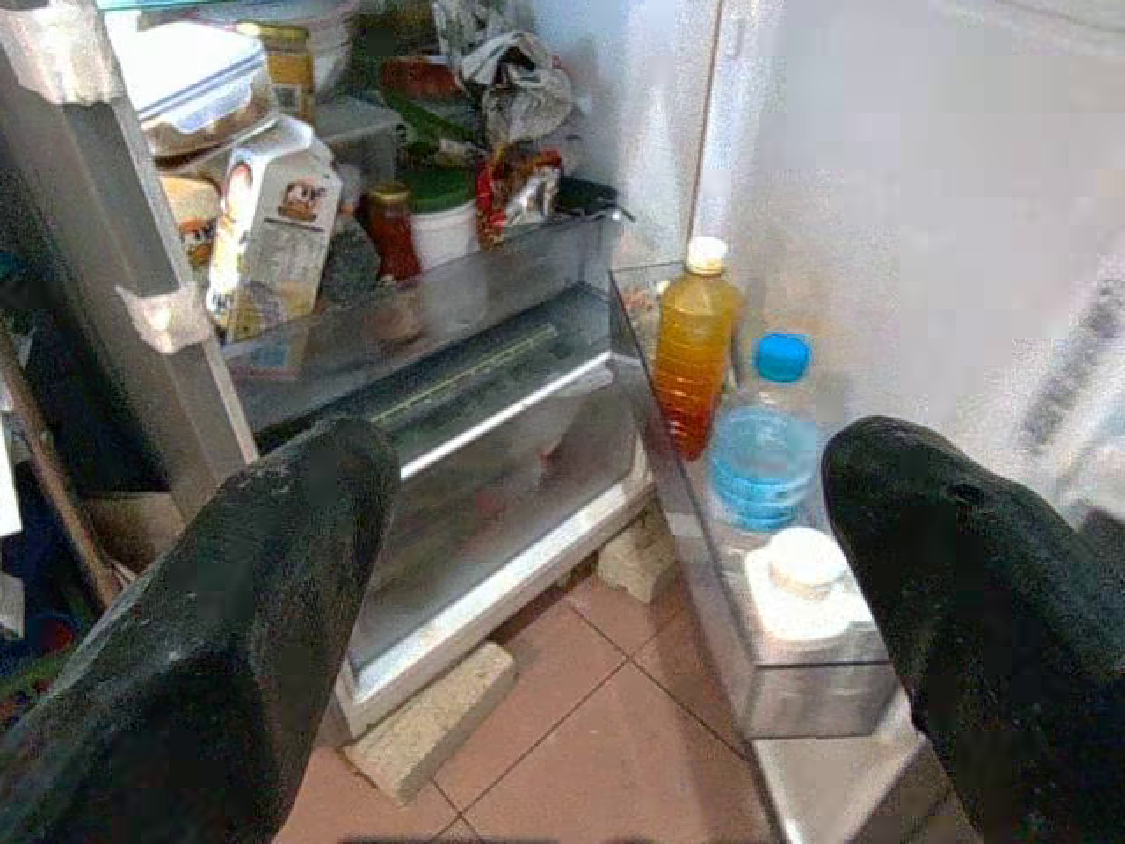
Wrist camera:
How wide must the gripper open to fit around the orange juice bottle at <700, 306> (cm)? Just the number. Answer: 5.6
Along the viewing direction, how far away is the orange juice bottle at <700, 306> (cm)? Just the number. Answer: 53.4
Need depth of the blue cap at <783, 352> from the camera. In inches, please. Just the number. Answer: 17.0
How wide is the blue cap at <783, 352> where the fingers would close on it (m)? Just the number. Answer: 0.031
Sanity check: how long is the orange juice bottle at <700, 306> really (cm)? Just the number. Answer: 15.8
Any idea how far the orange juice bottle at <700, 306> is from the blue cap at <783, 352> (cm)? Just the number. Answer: 11.6
